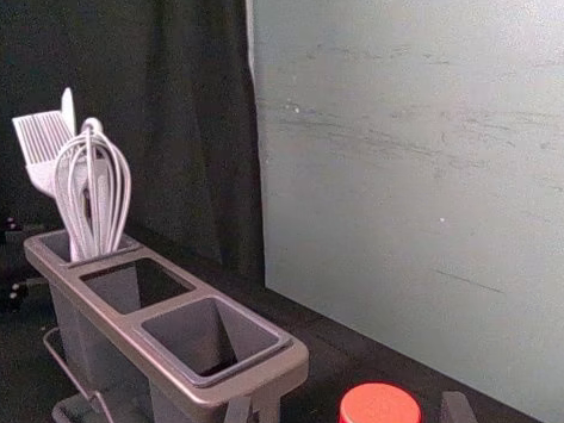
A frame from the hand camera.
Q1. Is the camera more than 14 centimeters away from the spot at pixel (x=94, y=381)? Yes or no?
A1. Yes

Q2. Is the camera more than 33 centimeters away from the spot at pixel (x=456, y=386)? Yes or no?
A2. Yes

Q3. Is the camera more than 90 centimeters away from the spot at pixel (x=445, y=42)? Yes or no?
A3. No

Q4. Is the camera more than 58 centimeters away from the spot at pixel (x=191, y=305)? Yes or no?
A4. No

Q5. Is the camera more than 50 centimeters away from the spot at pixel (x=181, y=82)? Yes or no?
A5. Yes

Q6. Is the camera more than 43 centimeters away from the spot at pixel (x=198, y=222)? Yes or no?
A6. Yes

